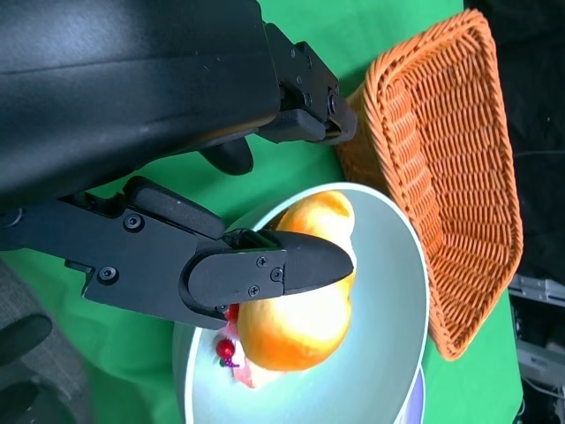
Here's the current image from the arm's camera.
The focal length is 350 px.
Taking the point at <127, 134> as the reference, the point at <433, 389> is farther away by 0.422m.
The distance between the lens and the point at <268, 309> is 0.158m.
Of the two, the point at <531, 74> and the point at <358, 336>, the farther is the point at <531, 74>.
In this image, the depth of the point at <477, 403> is roughly 0.575m.
Looking through the camera, the point at <465, 160> is about 0.395m away.
